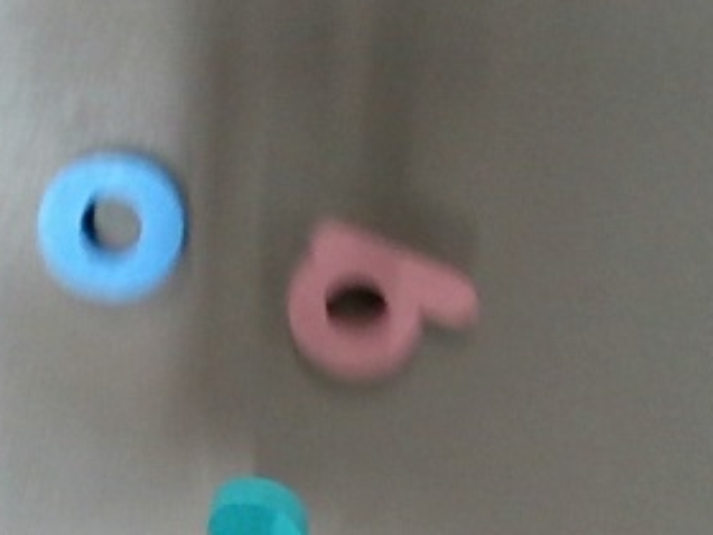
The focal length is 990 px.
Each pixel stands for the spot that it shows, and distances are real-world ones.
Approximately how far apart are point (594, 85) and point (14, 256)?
0.111 metres

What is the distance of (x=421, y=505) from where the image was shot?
19.8 centimetres

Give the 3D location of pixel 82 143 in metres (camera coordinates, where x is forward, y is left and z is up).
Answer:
(0.174, 0.049, 0.022)

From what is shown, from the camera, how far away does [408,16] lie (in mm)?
177

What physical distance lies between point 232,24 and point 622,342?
97 mm

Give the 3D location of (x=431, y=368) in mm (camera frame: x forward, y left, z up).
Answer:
(192, -14, -19)

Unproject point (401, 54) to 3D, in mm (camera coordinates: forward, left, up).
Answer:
(179, -8, 39)

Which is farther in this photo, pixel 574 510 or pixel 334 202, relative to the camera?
pixel 574 510

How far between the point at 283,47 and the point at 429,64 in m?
0.027

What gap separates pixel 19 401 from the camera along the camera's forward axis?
182mm

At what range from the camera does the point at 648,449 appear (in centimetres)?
20.3

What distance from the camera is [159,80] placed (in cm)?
17.3

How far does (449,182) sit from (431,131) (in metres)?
0.010

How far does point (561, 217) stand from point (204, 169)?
68 mm

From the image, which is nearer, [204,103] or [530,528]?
[204,103]

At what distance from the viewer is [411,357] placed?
191mm

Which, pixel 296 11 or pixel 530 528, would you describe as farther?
pixel 530 528

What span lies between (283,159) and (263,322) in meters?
0.031

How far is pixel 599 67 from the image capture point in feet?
0.606

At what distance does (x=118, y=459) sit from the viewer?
18.7 centimetres

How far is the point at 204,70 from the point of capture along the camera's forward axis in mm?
174
